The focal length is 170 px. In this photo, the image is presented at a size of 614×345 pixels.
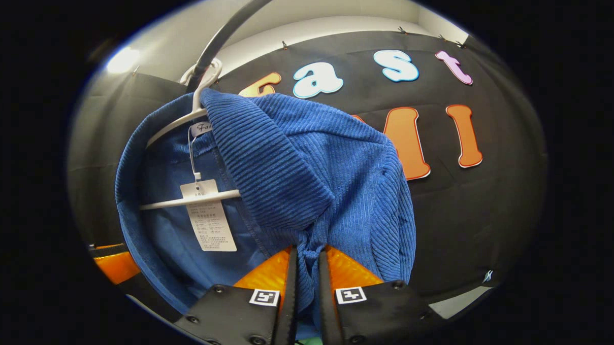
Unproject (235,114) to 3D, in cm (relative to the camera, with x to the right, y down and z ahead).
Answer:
(-5.6, -5.3, 11.2)

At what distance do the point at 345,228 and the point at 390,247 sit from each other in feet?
0.170

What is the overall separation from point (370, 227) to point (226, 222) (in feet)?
0.483

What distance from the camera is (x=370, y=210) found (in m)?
0.132

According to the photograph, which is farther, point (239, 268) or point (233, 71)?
point (233, 71)

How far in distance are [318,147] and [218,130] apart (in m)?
0.082

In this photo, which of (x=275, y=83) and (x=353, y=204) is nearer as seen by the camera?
(x=353, y=204)

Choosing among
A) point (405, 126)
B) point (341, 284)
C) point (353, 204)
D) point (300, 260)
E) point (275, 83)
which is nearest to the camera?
point (341, 284)

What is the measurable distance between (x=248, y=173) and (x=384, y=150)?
0.124 metres

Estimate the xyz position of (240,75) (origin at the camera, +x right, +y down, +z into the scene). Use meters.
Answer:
(-0.374, -0.636, 0.716)

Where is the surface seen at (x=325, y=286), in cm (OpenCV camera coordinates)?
(1.1, 7.6, 7.2)

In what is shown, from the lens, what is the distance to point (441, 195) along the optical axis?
49.7cm

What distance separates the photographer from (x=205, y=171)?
150 millimetres

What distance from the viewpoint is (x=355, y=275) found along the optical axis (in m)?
0.082

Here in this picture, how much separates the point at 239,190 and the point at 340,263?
0.098m

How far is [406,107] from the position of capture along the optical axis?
528 millimetres

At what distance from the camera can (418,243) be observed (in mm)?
543

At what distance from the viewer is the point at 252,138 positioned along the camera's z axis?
110 mm

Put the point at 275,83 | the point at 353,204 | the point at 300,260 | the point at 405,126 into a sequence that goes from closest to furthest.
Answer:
the point at 300,260, the point at 353,204, the point at 405,126, the point at 275,83

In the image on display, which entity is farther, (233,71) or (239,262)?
(233,71)

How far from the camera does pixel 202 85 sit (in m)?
0.135

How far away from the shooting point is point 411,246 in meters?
0.125

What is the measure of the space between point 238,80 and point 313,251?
97.1 centimetres
